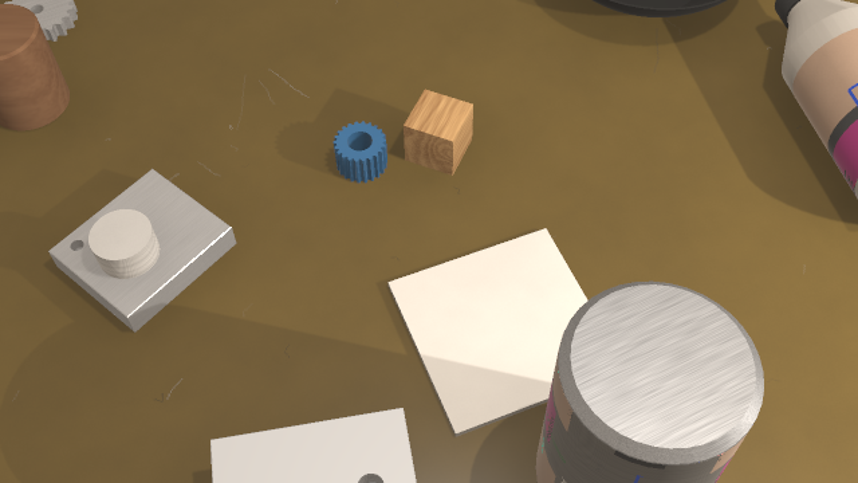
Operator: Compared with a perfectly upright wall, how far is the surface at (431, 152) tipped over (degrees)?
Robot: 0
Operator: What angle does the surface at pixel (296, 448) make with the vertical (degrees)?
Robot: 90
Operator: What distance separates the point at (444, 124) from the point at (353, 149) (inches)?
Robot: 2.2
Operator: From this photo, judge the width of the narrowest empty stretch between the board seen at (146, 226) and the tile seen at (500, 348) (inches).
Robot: 3.4
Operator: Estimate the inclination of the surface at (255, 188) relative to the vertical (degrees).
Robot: 90
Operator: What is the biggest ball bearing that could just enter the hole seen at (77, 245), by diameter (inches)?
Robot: 0.3
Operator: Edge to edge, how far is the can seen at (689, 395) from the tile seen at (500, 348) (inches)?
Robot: 0.3
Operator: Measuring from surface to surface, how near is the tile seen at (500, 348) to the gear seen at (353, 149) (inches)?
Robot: 2.7
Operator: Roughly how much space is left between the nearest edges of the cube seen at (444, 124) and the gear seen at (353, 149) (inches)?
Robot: 0.4
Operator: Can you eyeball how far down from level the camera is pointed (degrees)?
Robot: 55
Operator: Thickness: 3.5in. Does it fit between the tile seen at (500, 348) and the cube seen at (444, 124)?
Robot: No
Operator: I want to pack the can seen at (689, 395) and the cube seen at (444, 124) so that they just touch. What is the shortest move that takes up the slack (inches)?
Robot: 6.0
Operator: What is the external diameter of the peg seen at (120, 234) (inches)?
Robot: 1.2
